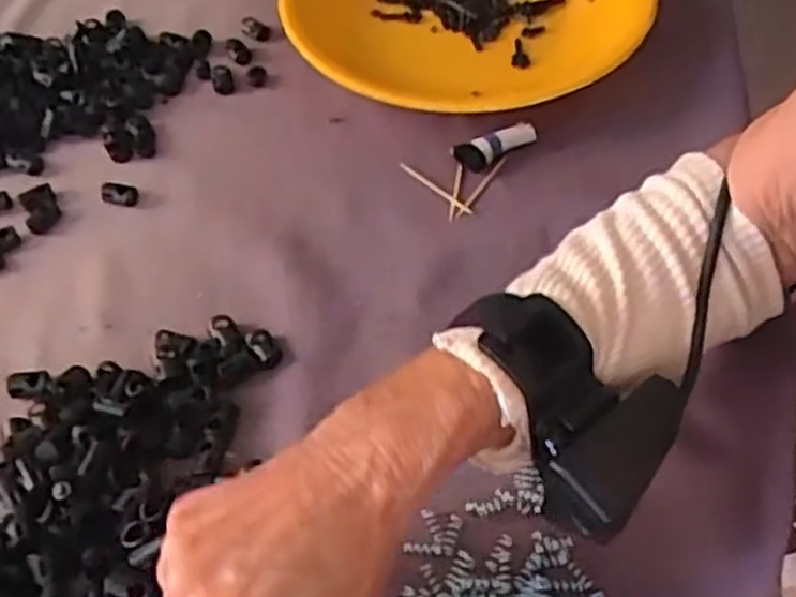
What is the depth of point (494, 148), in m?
0.515
